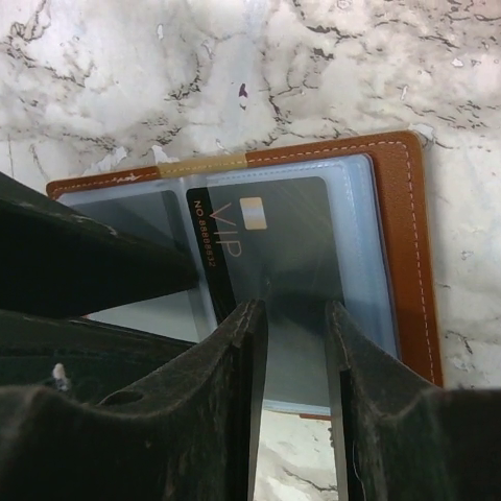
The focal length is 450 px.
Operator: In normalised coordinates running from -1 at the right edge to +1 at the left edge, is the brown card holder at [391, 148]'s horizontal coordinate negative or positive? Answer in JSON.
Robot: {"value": "negative"}
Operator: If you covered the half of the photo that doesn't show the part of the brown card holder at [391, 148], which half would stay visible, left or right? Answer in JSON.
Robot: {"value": "right"}
